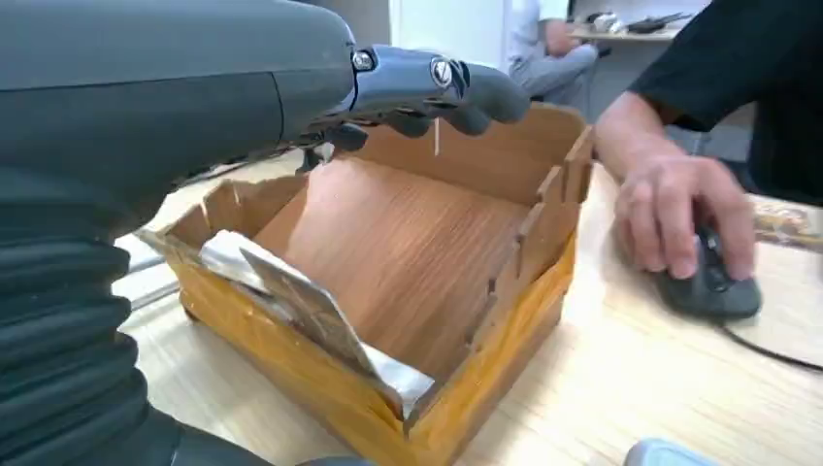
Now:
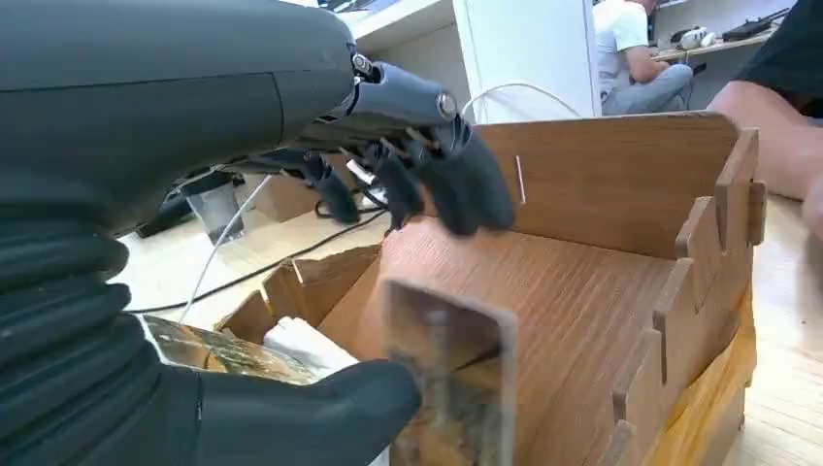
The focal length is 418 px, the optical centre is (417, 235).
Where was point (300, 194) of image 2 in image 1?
hidden
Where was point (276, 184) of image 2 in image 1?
hidden
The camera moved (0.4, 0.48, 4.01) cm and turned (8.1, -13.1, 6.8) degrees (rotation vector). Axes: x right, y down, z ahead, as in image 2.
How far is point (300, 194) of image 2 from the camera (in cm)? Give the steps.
Match in image 1: hidden, so can't triangulate
Estimated depth ≈ 70.5 cm
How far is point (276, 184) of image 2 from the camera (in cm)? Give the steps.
Match in image 1: hidden, so can't triangulate
Estimated depth ≈ 68.4 cm
